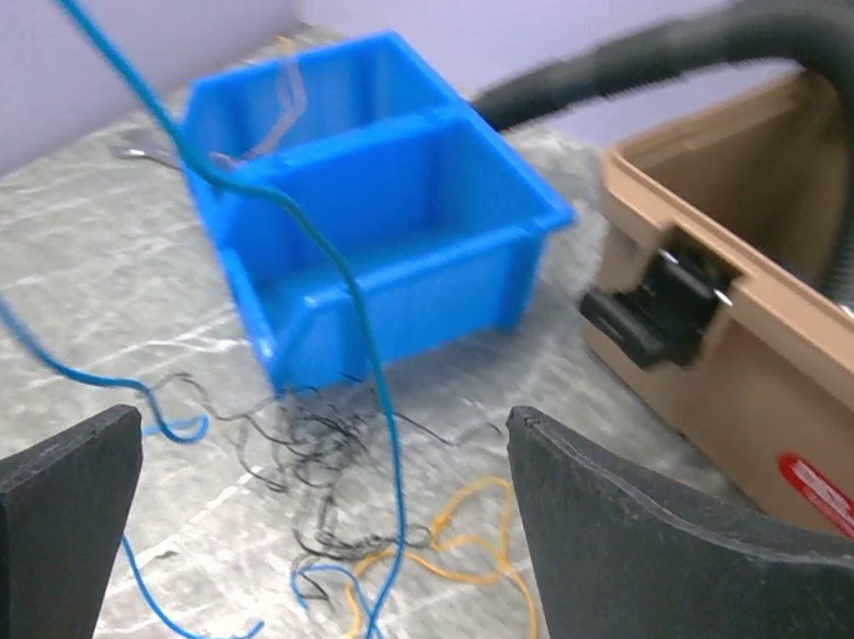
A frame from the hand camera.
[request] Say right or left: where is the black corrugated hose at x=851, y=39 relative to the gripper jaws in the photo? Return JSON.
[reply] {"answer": "right"}
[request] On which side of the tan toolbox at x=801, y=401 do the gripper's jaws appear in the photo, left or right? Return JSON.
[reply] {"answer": "left"}
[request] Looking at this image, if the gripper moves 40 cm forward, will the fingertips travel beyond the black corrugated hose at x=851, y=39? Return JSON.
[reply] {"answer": true}
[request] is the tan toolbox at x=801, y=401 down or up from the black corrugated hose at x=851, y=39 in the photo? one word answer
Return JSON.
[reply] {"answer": "down"}
